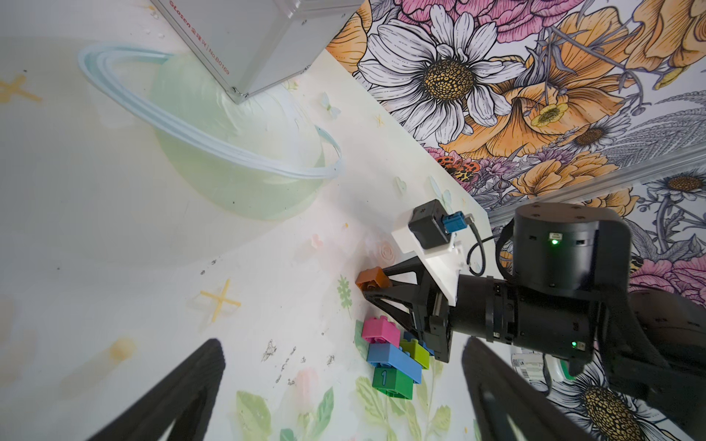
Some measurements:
The length of the small pink plastic brick at (381, 331) is what? Tell me briefly.

It comes to about 0.043m.

Can you tell how far the small pink plastic brick at (381, 331) is from the camera? Tell me briefly.

0.277m, roughly.

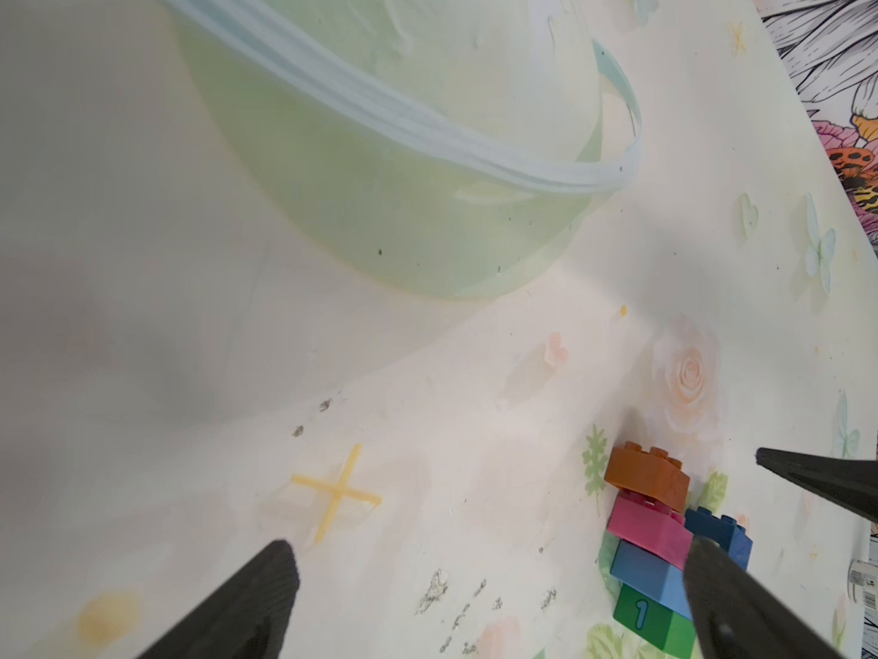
Can you tell how far the pink cube-like brick at (644, 526) is from the camera? Tell me briefly.

0.218m, roughly.

